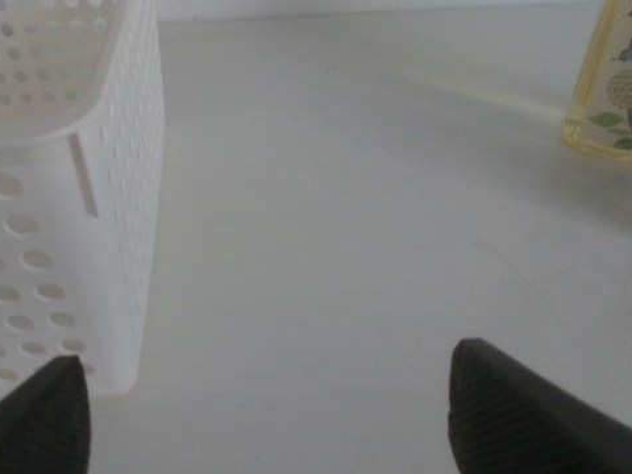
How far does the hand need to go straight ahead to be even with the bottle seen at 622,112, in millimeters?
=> About 256 mm.
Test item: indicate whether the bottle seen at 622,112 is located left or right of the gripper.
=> The answer is right.
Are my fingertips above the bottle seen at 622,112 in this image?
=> No.
